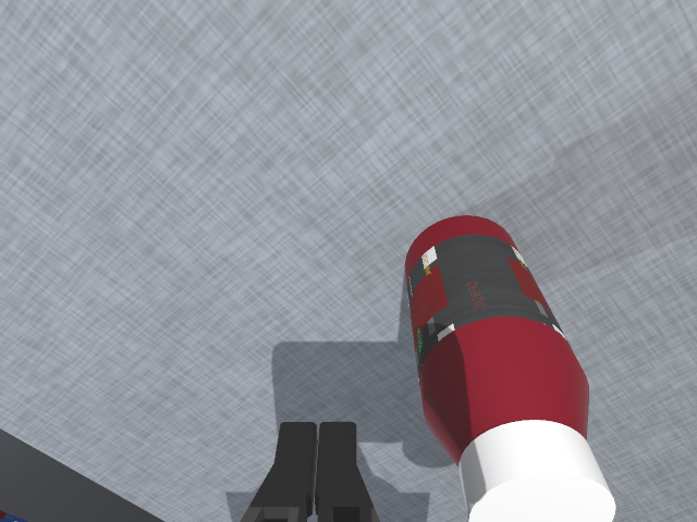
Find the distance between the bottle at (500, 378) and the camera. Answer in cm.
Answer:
11.5
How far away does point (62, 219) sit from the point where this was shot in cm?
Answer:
18.5
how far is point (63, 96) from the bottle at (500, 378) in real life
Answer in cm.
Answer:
15.9
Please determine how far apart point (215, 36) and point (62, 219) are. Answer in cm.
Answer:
9.2
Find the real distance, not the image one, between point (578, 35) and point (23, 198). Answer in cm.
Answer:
19.7
